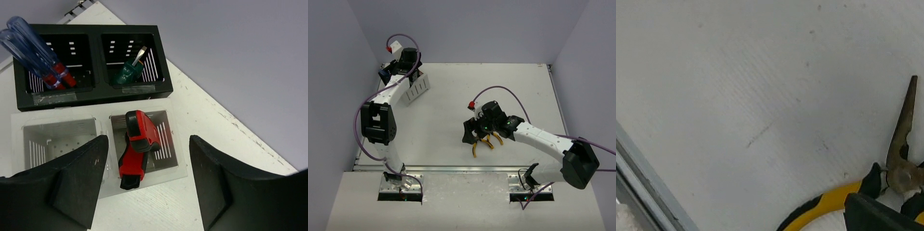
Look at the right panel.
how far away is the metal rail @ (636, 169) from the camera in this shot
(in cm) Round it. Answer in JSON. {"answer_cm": 31}
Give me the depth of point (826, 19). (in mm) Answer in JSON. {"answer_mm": 256}
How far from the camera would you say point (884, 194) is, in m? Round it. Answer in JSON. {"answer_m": 0.24}
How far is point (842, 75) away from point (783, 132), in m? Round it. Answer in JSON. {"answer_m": 0.05}
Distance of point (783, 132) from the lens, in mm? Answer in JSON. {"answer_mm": 267}
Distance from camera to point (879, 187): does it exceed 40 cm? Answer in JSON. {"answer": false}
